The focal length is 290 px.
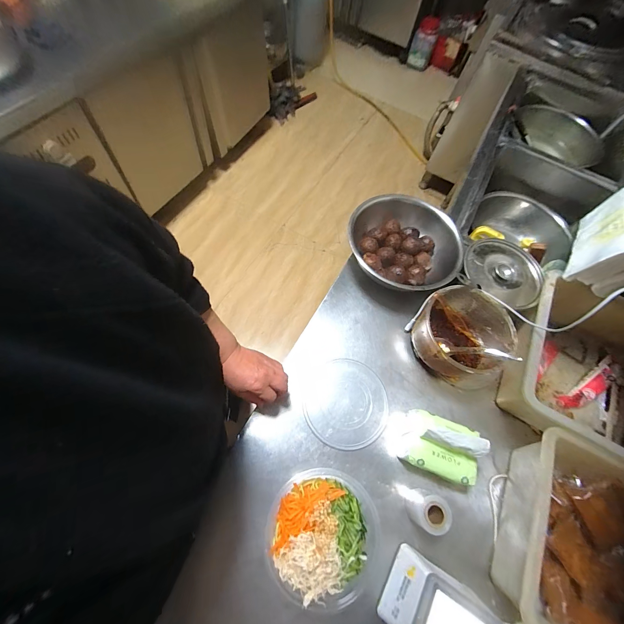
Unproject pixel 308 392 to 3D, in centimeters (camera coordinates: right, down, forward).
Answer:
(-0.7, 15.9, 56.6)

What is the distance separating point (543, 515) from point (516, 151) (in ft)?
3.797

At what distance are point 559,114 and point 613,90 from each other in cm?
19.3

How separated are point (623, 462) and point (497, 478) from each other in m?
0.182

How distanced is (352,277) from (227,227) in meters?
1.251

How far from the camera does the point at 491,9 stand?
177.7 centimetres

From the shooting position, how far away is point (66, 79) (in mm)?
896

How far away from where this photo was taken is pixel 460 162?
1.752 meters

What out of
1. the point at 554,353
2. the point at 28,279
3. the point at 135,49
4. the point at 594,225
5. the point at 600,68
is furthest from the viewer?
the point at 600,68

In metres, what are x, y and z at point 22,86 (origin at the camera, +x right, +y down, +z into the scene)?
(-0.889, -0.692, 0.880)

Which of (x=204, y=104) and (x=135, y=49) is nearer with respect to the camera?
(x=135, y=49)

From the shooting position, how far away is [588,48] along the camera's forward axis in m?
1.297

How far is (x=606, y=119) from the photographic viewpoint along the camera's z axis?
125.7 centimetres

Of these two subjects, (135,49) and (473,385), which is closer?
(473,385)

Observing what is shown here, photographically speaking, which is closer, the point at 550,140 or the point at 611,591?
the point at 611,591

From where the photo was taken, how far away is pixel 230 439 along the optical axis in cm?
50.7

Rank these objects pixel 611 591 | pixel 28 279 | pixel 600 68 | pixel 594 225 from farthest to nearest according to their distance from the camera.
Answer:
pixel 600 68 > pixel 594 225 > pixel 611 591 > pixel 28 279

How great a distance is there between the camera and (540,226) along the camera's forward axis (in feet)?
3.518

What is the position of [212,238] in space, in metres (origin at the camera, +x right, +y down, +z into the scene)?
(-0.575, -0.425, 1.655)

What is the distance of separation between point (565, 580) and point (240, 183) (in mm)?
2118

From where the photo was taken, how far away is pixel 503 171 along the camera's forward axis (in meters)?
1.104

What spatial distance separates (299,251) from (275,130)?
1.152 meters

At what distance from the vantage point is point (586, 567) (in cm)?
43.9
